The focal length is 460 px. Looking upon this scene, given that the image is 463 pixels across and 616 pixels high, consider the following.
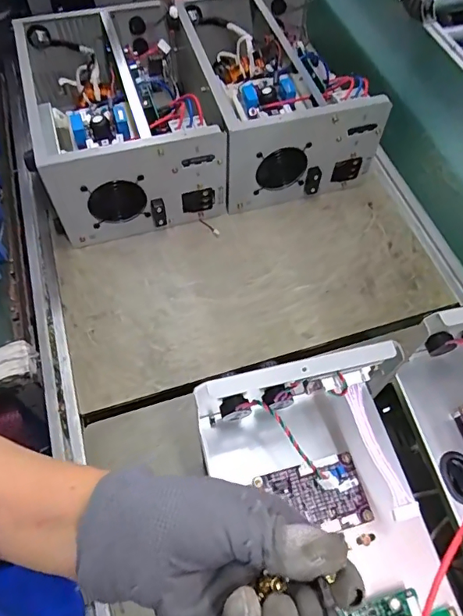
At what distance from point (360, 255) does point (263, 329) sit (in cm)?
22.2

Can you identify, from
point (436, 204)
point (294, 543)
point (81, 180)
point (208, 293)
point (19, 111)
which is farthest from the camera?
point (19, 111)

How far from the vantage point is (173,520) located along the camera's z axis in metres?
0.234

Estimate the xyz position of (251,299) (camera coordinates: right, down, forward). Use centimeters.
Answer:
(3.2, -1.4, 72.8)

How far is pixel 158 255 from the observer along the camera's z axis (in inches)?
30.11

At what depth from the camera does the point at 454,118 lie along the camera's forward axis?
969 mm

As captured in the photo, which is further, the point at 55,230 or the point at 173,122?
the point at 55,230

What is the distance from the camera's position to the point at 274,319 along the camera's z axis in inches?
27.74

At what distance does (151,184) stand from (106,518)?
548 millimetres

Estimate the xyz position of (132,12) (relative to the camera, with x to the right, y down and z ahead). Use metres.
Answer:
(-0.176, -0.526, 0.813)

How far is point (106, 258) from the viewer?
2.493 feet

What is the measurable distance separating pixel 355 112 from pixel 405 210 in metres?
0.234

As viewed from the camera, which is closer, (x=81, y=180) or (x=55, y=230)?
(x=81, y=180)

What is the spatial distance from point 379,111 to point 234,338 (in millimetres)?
416

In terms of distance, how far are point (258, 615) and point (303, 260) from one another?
0.609 metres

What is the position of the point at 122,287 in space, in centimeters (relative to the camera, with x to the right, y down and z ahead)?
(-17.2, -3.3, 73.2)

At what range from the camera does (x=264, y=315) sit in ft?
2.333

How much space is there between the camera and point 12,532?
0.849ft

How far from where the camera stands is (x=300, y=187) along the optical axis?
0.796 m

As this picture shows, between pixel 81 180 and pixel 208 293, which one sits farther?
pixel 208 293

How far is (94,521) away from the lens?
0.774 feet

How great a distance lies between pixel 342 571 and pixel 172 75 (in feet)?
3.065

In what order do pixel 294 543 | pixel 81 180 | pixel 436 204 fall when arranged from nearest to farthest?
pixel 294 543 < pixel 81 180 < pixel 436 204
